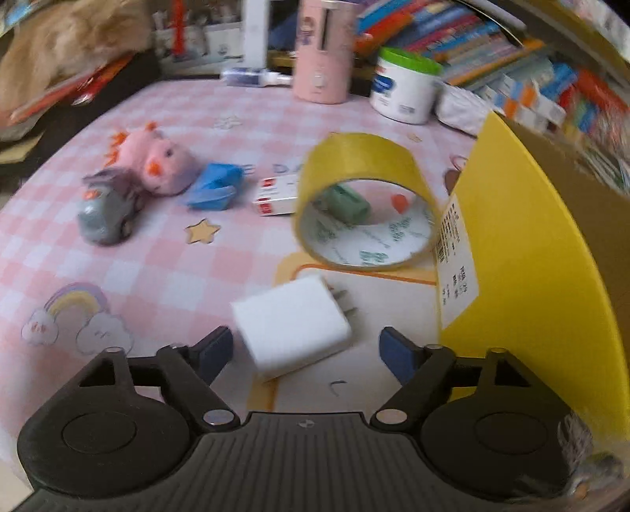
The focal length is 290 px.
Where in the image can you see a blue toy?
[214,187]

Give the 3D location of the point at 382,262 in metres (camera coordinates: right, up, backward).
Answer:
(0.055, 0.000, -0.200)

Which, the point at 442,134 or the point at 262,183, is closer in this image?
the point at 262,183

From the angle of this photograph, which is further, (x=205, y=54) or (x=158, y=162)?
(x=205, y=54)

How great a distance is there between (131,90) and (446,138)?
0.544m

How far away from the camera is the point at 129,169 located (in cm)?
20.3

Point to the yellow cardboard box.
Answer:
(531,275)

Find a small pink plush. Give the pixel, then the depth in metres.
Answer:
[157,161], 0.204 metres

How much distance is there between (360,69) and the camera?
437 millimetres

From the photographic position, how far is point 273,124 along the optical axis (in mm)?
333

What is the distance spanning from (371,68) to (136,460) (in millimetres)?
582

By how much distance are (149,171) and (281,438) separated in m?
0.223

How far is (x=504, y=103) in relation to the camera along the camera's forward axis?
402 mm

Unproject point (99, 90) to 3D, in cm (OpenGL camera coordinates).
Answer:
(-32.8, 27.7, -33.0)

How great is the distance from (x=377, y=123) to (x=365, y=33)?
0.229 meters

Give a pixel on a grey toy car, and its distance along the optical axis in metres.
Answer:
(106, 212), 0.178 metres

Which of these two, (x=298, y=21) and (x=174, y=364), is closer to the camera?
(x=174, y=364)

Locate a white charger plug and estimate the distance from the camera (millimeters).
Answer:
(291,321), 150 millimeters

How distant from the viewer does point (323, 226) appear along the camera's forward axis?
0.207m

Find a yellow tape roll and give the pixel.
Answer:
(366, 204)

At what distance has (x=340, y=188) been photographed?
0.233 metres

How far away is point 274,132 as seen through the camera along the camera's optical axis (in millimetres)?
318

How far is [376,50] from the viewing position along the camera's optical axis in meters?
0.429
